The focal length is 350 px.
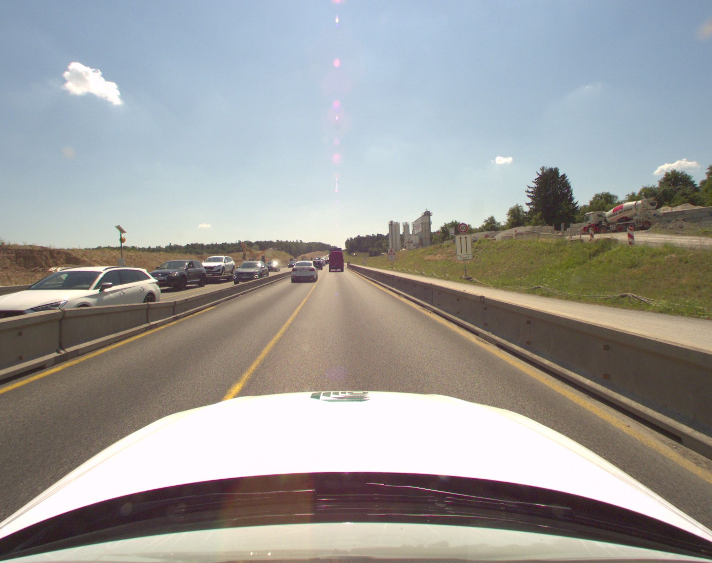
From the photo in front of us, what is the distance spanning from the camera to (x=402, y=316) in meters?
9.54

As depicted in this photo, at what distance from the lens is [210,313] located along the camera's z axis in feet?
33.2

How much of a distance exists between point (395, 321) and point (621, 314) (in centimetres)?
620

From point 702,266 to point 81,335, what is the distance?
21.0m

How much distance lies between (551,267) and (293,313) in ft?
66.1

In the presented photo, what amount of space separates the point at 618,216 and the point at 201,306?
5382 cm

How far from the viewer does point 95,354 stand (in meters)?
5.81

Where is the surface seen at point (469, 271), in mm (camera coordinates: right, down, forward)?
(10359, -962, 33481)

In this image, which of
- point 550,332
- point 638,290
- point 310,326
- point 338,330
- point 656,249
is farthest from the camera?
point 656,249

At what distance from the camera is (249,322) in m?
8.80

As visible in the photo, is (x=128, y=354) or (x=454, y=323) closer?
(x=128, y=354)

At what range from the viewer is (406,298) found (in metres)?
14.0

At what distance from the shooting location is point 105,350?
19.8ft

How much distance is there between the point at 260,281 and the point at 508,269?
63.6 feet

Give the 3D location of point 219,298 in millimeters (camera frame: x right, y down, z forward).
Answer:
(-5042, 589, 12727)

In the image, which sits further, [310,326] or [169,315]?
[169,315]

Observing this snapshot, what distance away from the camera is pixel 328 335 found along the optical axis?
726cm

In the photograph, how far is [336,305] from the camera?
1210 cm

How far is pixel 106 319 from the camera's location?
646 cm

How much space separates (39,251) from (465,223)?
5961cm

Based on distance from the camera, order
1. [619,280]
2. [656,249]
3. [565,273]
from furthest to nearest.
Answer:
[565,273] → [656,249] → [619,280]

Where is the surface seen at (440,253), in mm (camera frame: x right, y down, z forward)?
(12253, -4129, 52813)
